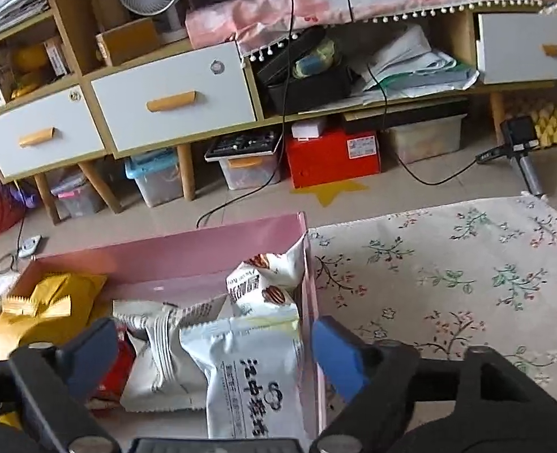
**Am I right that the box @ [172, 247] is closer to the camera than the cabinet @ [172, 102], or not? Write 1 for yes and 0 for no.**
1

**Depth difference? the spot at [165, 116] vs. the spot at [496, 322]. Answer in a sentence.**
That's about 69.3 cm.

**distance camera the spot at [22, 197]
Tell me briefly.**
110.4 cm.

**What is the distance between the camera and the spot at [509, 332]? Answer in a sentence.**
It's 24.2 cm away.

**Checking: how far is the spot at [262, 346] from my camera right now? Answer in a sentence.**
It's roughly 20.6 cm from the lens.

